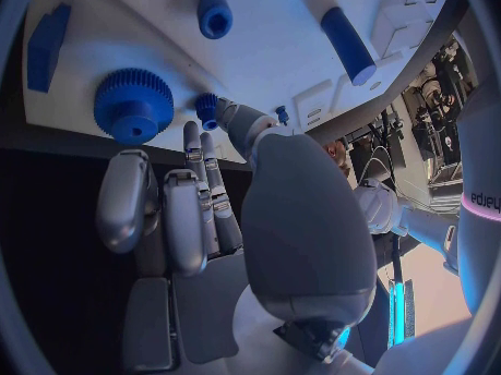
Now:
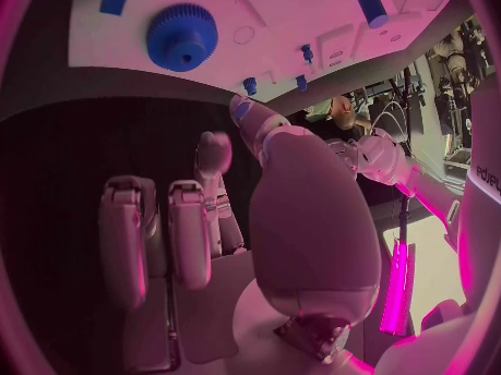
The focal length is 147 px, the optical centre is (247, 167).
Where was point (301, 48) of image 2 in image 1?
[276, 110]
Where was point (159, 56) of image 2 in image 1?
[108, 128]
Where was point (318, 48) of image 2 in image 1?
[294, 109]
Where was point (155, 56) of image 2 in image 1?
[104, 127]
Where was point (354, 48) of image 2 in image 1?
[332, 103]
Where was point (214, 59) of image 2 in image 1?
[177, 127]
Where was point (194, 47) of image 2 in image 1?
[142, 120]
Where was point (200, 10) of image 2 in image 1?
[147, 77]
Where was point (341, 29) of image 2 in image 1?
[317, 86]
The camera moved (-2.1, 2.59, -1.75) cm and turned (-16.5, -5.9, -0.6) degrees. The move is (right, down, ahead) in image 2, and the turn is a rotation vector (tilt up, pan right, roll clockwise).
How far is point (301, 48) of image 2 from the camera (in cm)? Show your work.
Match in image 1: (276, 110)
Lens distortion: too large to triangulate
Estimated depth ≈ 17.5 cm
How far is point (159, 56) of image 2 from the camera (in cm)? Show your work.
Match in image 1: (108, 128)
Lens distortion: too large to triangulate
Estimated depth ≈ 9.5 cm
